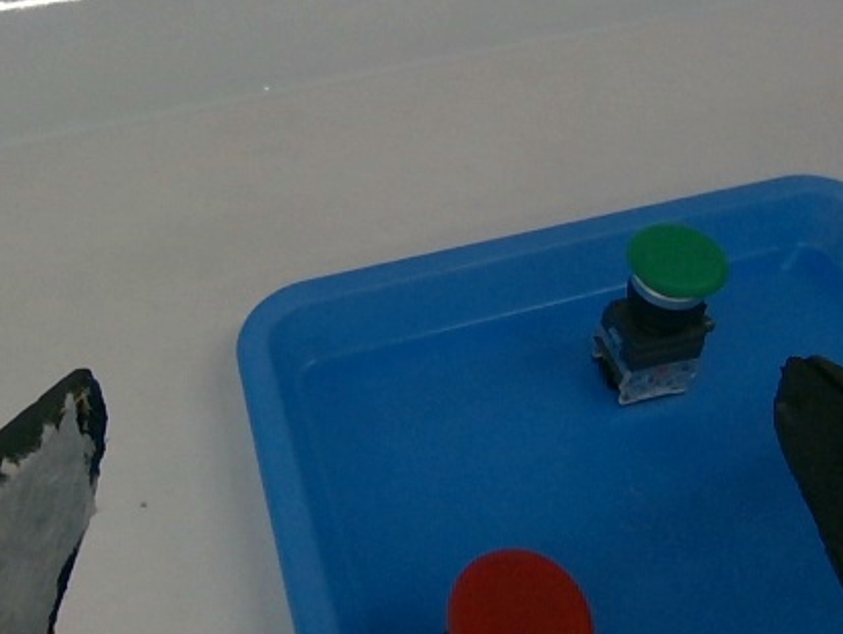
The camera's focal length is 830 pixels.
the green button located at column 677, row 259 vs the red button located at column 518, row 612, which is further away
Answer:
That's the green button.
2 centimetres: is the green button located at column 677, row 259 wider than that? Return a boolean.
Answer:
true
